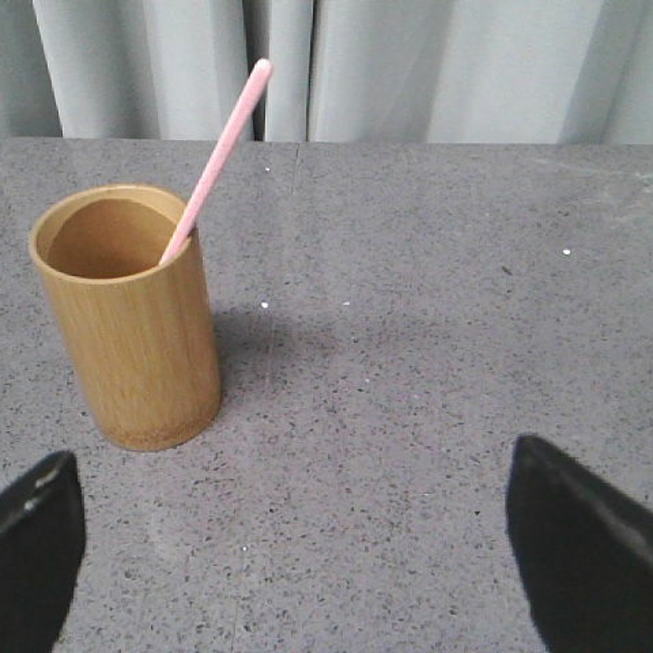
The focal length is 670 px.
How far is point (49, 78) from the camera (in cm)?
65.7
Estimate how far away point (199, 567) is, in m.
0.33
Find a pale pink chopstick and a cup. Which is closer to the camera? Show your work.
Pale pink chopstick: at (255, 87), depth: about 26.2 cm
Cup: at (134, 316), depth: about 30.8 cm
Comparison: 26.2 < 30.8
Closer: pale pink chopstick
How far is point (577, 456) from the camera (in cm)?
37.7
